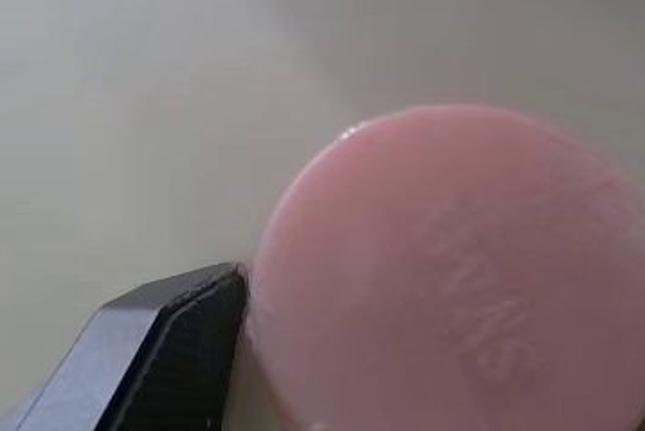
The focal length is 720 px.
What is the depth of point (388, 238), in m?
0.090
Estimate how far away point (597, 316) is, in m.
0.087
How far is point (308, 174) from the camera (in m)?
0.095
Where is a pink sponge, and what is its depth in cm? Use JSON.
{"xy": [462, 321], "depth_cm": 8.7}
